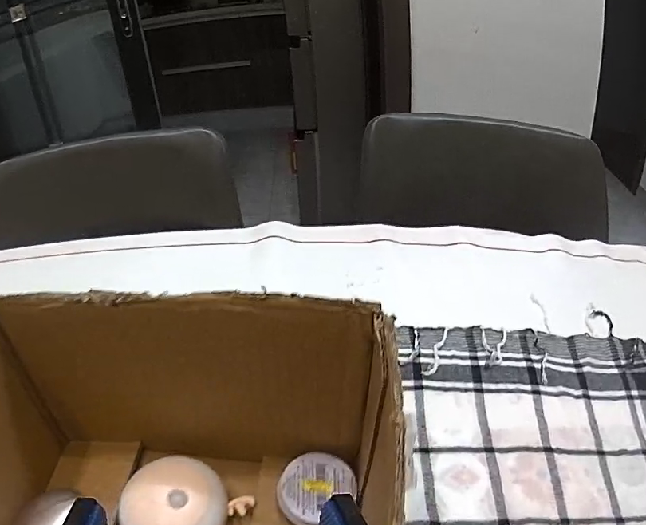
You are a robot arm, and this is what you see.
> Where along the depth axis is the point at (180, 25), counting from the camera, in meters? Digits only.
2.877
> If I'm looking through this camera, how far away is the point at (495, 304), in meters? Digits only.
0.479
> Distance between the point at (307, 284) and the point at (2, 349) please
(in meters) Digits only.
0.306
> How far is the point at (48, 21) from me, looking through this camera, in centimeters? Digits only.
120.0
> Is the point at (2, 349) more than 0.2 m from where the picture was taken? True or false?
True
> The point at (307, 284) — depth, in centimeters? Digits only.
50.0
